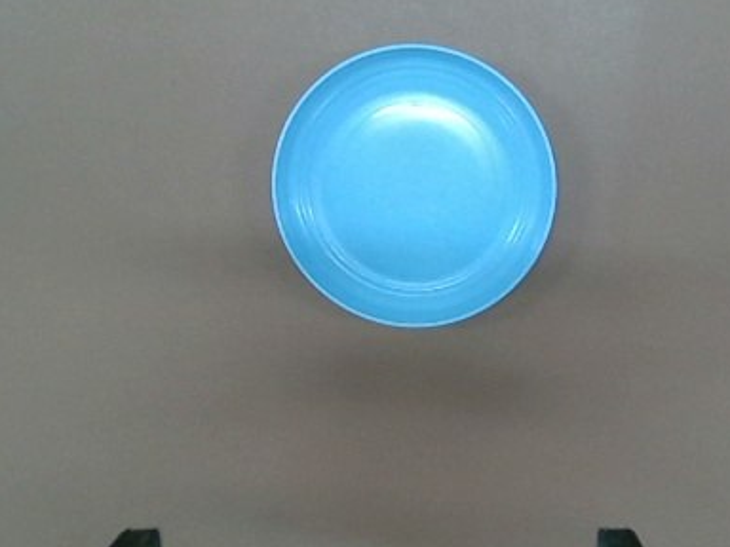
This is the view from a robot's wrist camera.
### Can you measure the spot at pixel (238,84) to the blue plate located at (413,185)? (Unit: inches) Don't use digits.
six inches

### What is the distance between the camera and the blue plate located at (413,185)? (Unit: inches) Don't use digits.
twenty-one inches

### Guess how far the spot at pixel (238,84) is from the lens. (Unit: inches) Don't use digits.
twenty-one inches

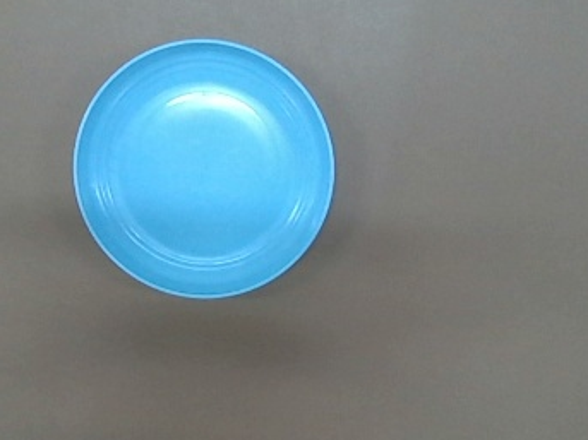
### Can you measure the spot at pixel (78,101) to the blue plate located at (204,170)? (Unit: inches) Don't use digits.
four inches

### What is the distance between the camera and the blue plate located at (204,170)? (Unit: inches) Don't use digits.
twenty inches

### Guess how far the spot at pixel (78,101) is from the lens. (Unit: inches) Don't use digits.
twenty inches

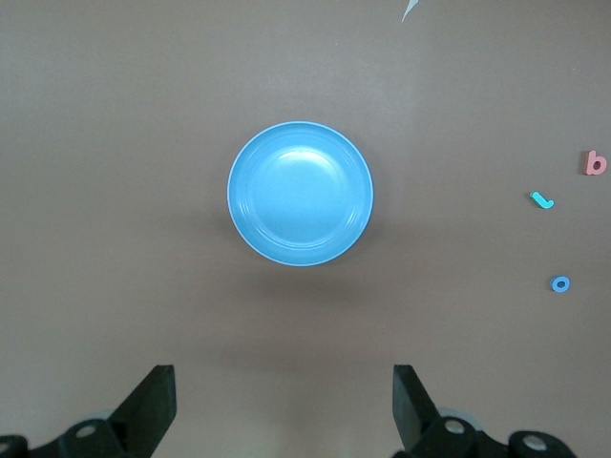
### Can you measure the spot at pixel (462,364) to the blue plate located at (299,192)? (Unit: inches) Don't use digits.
fourteen inches

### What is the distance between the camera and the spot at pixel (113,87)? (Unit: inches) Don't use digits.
twenty inches

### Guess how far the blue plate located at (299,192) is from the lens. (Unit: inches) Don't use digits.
twenty inches

